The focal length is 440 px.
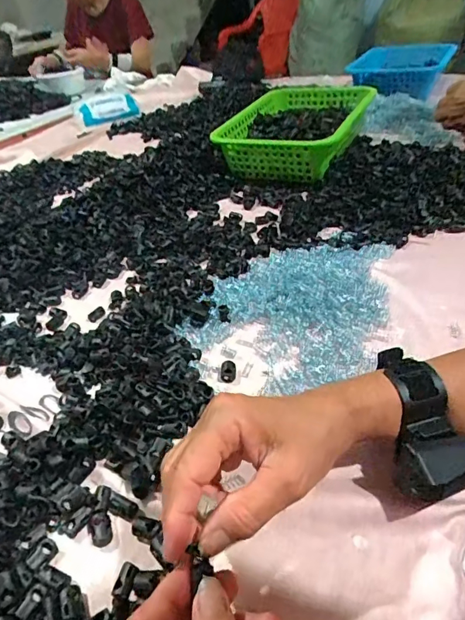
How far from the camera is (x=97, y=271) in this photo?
0.57 meters

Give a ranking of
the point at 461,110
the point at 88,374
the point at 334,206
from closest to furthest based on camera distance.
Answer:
the point at 88,374 < the point at 334,206 < the point at 461,110

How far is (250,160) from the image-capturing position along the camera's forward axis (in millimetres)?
710

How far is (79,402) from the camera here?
0.40 metres

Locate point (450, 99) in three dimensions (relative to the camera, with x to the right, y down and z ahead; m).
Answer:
(0.343, -0.332, 0.689)

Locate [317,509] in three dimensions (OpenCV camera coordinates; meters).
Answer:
(0.059, 0.138, 0.302)

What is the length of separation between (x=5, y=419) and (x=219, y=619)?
0.27 metres

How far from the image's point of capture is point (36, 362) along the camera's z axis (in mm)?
448

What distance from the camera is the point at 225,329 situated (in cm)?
45.8

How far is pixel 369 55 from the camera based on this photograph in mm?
1038

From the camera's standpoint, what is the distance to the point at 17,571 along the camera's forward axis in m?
0.28

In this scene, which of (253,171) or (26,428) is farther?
(253,171)

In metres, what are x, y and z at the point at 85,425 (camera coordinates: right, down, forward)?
(-0.120, 0.094, 0.359)

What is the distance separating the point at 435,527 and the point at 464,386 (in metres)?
0.10

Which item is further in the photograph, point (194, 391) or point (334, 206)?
point (334, 206)

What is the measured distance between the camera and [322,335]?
1.423 ft

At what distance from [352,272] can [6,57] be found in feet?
7.24

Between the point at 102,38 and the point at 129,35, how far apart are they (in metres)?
0.10

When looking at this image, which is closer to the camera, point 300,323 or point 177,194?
point 300,323

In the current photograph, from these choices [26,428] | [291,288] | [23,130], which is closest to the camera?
[26,428]

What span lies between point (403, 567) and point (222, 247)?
0.41 metres

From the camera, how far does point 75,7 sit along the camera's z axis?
1448 millimetres

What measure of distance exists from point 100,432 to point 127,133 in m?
0.85
